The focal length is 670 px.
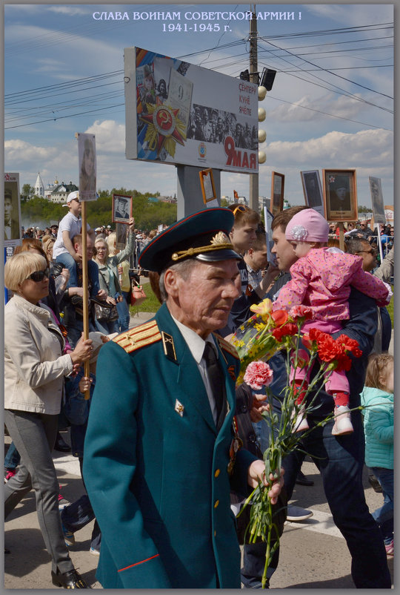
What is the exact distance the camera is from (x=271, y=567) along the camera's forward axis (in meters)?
3.51

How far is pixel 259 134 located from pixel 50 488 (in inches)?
637

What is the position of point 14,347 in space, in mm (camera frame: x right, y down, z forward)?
(-1051, 283, 3793)

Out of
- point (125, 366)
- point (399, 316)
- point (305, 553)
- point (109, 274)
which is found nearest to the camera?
point (125, 366)

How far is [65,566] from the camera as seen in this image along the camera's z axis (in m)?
3.88

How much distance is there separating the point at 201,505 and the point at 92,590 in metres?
1.04

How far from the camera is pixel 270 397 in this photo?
8.64 ft

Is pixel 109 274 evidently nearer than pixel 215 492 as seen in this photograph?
No

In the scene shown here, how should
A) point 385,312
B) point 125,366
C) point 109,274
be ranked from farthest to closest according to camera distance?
point 109,274, point 385,312, point 125,366

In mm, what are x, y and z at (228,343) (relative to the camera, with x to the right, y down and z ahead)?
(105, 170, 2457)

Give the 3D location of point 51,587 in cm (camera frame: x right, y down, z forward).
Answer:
(-88, 171, 396)

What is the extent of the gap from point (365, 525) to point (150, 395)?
1860 mm

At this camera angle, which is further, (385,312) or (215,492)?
(385,312)

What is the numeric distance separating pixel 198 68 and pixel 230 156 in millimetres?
2551

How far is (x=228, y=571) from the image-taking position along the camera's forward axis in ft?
7.04

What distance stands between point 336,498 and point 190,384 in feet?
5.48

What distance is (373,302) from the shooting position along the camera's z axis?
3555 mm

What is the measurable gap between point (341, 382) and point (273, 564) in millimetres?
1053

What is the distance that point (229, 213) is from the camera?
2271mm

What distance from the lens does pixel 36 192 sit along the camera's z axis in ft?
243

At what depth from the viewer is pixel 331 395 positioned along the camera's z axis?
3430mm

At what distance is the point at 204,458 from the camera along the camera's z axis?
2072mm

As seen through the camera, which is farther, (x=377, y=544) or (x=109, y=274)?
(x=109, y=274)
